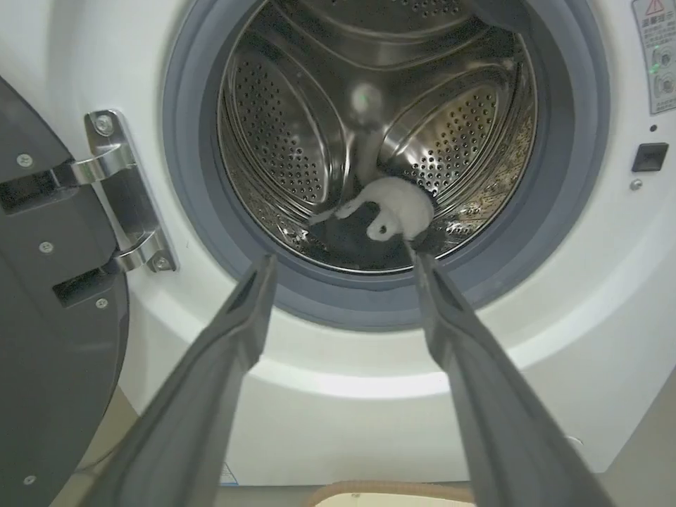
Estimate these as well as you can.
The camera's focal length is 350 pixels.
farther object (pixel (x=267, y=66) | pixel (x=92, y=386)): pixel (x=267, y=66)
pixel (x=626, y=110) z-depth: 23.3cm
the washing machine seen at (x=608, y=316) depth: 30.7cm
